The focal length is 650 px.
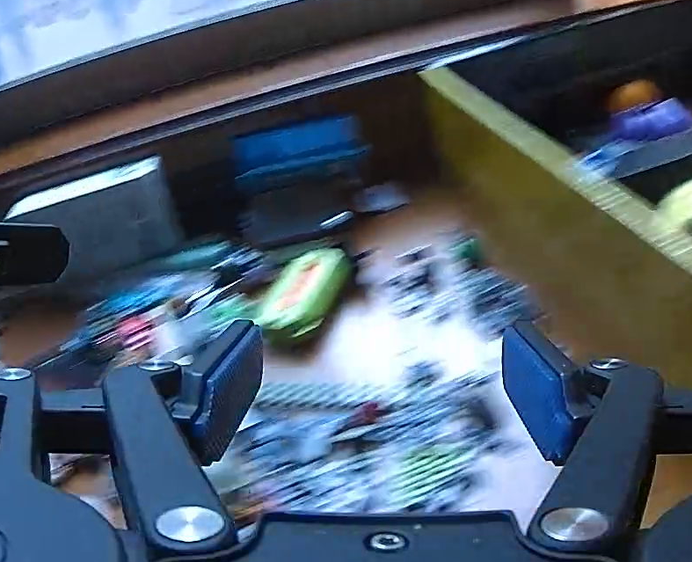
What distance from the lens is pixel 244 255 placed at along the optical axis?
0.459 m

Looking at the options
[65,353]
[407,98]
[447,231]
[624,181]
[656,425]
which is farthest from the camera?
[407,98]

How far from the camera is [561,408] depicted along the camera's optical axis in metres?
0.094

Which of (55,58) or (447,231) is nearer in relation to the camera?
(447,231)

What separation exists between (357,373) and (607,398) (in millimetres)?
282

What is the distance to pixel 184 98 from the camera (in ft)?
1.750

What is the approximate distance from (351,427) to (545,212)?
0.155 meters

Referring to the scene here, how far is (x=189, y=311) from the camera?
42.5 centimetres

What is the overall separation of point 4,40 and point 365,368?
470mm

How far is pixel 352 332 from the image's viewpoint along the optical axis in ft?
1.289

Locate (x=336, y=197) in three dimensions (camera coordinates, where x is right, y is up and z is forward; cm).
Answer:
(-0.8, 6.4, 50.0)

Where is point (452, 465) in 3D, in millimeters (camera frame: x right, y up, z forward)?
(48, -87, 293)

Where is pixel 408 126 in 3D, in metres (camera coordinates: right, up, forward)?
(0.050, 0.124, 0.515)

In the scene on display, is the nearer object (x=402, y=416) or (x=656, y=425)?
(x=656, y=425)

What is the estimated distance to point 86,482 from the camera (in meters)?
0.329

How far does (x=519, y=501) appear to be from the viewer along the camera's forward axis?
27.0 centimetres

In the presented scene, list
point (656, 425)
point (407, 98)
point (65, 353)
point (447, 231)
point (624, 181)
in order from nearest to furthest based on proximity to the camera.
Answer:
1. point (656, 425)
2. point (624, 181)
3. point (65, 353)
4. point (447, 231)
5. point (407, 98)

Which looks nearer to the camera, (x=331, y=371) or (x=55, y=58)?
(x=331, y=371)

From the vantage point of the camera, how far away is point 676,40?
1.682 ft

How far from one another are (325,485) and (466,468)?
65 mm

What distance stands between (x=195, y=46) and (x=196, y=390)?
0.518m

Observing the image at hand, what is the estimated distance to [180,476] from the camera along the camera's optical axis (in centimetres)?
6.9

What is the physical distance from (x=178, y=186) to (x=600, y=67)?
1.201 ft
